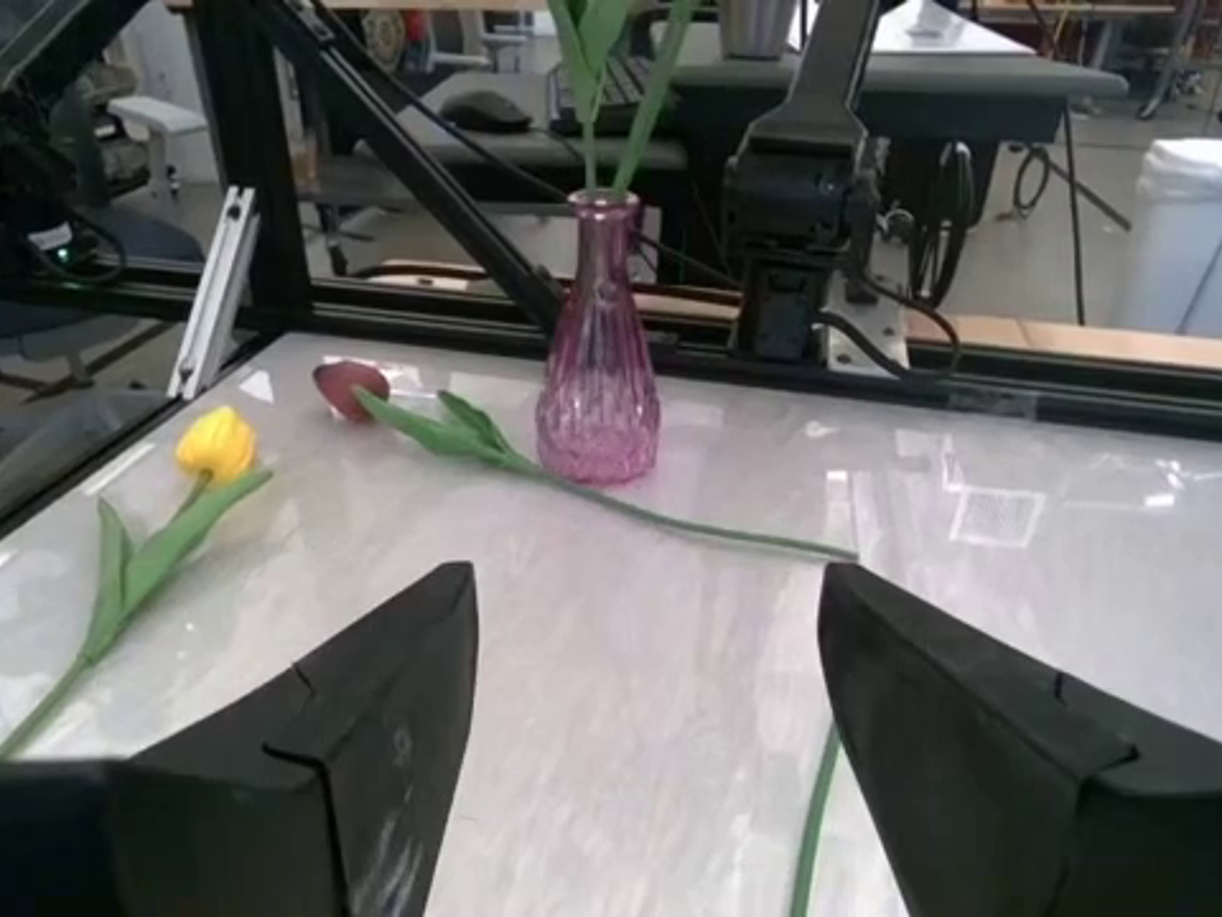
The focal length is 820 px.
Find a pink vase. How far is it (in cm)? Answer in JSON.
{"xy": [596, 406], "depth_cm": 44.2}
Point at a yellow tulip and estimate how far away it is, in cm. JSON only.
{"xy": [217, 444], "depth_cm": 43.5}
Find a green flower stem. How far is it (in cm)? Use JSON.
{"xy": [70, 678], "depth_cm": 33.0}
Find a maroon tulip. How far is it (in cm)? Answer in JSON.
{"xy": [347, 373], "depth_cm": 51.0}
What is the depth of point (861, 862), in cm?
26.8
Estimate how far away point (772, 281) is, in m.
0.53
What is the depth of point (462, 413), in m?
0.50
